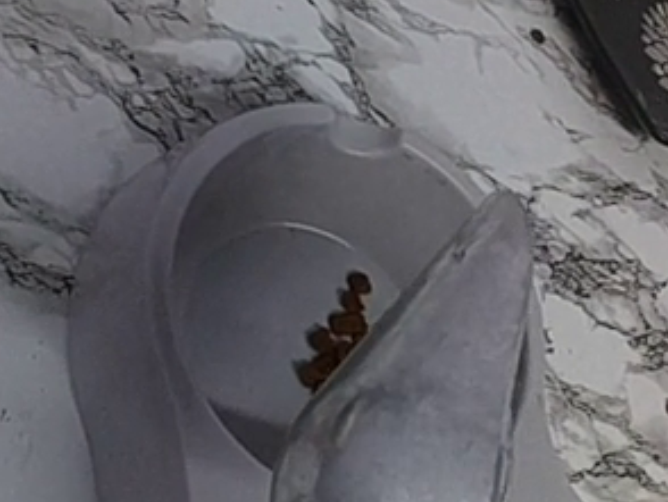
Q1. How far is pixel (657, 107) from me, looking through this camera? [mm] Tell me briefly.
A1. 428 millimetres, roughly.

Q2. How far is pixel (573, 387) from me, looking through this camera? [mm] Tell me briefly.
A2. 323 millimetres, roughly.

Q3. How far is pixel (87, 310) from me, looking through this camera? [mm] Tell me briefly.
A3. 222 millimetres, roughly.

